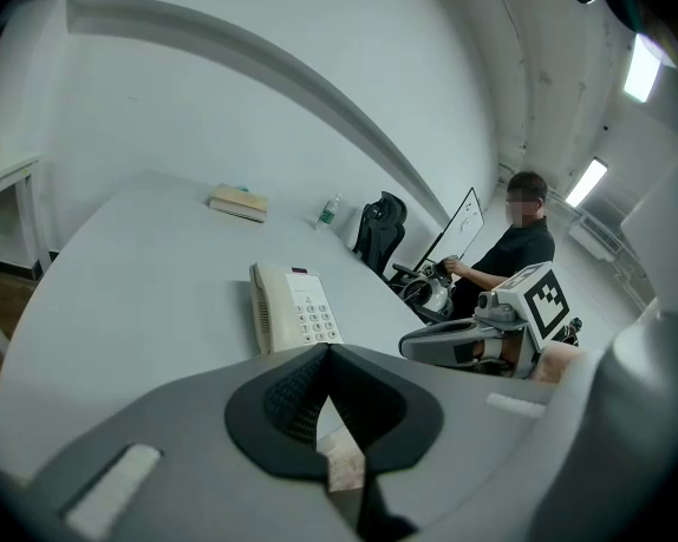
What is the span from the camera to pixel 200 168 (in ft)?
2.19

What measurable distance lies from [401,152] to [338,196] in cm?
78.8

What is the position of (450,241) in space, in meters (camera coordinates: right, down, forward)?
(1.356, -0.345, 1.968)

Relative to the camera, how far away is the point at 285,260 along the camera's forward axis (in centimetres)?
52.9

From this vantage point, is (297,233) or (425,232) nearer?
(297,233)

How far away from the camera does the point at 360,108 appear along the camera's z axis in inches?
32.70

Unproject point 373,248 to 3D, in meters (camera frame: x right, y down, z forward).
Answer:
(0.166, -0.106, 0.834)

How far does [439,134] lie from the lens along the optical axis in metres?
1.29

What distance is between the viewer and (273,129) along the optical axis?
75.7 cm

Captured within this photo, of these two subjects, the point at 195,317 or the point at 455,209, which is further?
the point at 455,209

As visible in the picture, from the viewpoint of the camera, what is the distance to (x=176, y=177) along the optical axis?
22.42 inches

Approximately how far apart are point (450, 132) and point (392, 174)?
845 mm

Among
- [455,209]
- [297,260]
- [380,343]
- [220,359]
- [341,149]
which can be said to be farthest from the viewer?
[455,209]

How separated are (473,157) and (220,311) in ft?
9.66

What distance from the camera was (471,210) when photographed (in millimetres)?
1849

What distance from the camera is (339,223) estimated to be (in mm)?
1440

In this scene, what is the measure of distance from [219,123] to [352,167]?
35.18 inches

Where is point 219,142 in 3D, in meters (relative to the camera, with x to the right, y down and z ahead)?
(-0.586, -0.633, 0.647)

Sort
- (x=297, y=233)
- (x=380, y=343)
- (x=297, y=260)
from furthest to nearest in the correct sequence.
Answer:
(x=297, y=233) > (x=297, y=260) > (x=380, y=343)

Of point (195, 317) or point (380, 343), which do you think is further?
point (380, 343)

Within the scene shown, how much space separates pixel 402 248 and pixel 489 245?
2286 mm

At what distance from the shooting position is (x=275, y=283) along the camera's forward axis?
28.5 cm

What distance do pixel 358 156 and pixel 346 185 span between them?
0.767 ft
